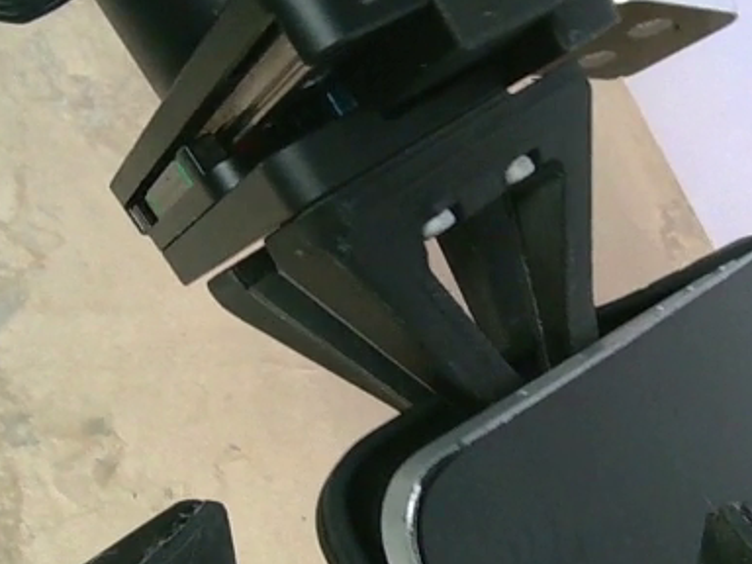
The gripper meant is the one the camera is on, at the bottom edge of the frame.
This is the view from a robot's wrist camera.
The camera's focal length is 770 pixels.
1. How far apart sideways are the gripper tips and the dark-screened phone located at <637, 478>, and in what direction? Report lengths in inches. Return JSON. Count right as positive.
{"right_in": 1.3}
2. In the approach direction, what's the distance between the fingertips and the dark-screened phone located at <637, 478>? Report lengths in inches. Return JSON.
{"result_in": 1.7}
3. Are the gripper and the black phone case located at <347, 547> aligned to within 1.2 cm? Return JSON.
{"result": false}
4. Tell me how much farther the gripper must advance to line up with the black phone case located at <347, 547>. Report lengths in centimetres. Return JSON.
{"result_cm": 1.9}
